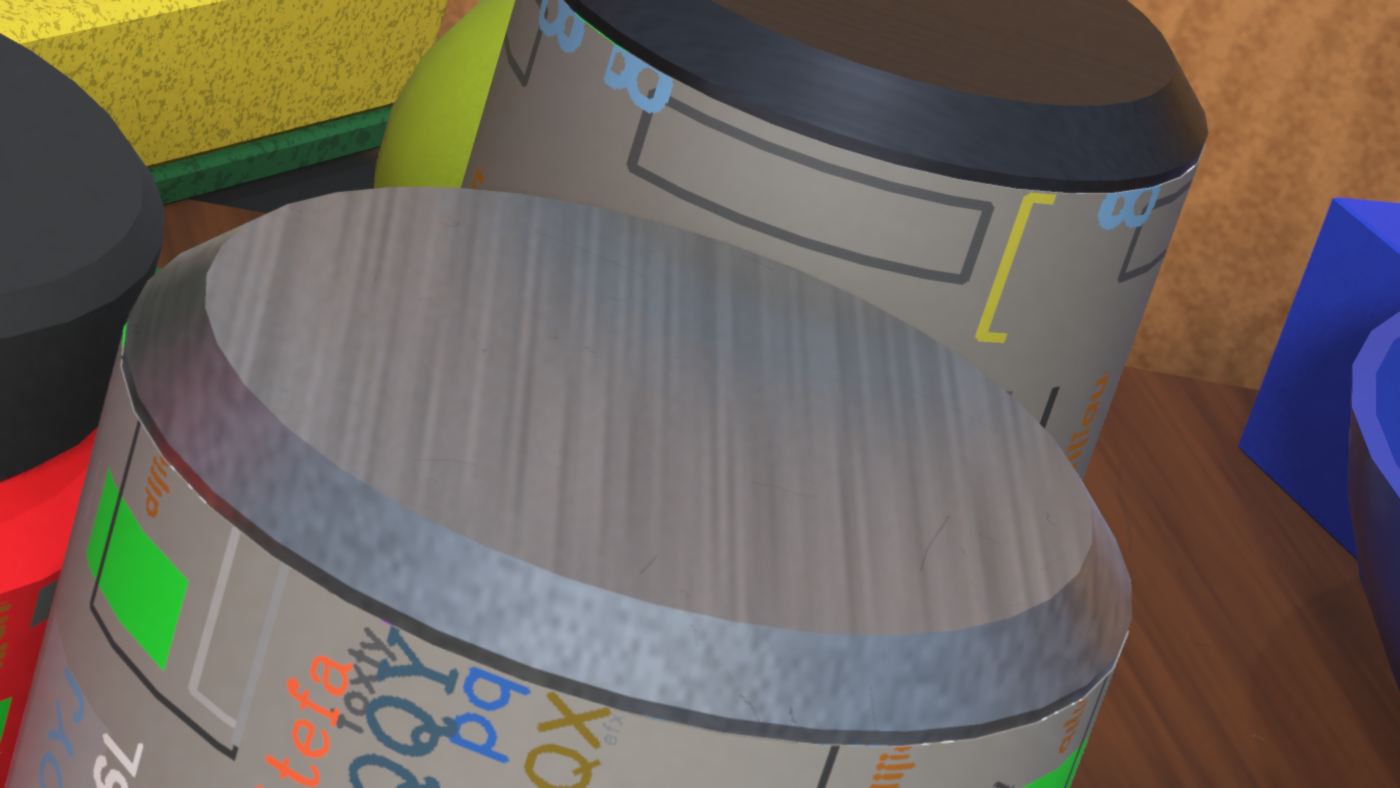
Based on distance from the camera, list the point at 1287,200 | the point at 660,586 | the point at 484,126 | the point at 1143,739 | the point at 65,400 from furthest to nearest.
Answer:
the point at 1287,200, the point at 1143,739, the point at 484,126, the point at 65,400, the point at 660,586

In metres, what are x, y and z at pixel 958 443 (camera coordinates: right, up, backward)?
(0.017, -0.003, -0.274)

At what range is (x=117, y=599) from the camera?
0.255 m

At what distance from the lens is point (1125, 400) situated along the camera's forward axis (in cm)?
62.2

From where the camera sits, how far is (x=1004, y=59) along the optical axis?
12.14 inches

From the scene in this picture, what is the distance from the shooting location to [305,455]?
246 mm

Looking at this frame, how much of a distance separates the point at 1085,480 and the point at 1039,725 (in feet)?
1.115

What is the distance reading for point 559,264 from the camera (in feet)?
0.923

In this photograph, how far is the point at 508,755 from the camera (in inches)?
9.46

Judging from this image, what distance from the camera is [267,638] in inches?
9.62

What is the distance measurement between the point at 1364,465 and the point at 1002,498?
9.21 inches

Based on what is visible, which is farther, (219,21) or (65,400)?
(219,21)

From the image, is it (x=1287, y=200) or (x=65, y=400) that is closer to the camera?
(x=65, y=400)

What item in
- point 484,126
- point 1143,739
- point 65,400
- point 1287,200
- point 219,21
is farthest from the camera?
point 1287,200

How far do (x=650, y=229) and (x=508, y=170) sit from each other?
25mm

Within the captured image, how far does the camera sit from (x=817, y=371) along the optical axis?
278mm

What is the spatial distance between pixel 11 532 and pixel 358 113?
13.44 inches

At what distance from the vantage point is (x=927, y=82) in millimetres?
299

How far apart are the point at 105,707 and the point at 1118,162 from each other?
3.52 inches

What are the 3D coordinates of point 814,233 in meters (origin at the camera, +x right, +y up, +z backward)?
(0.008, 0.011, -0.299)

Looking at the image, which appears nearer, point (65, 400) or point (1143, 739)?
point (65, 400)

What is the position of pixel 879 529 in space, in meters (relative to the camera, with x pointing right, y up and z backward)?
(0.011, -0.008, -0.258)

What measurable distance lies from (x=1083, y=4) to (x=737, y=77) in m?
0.040
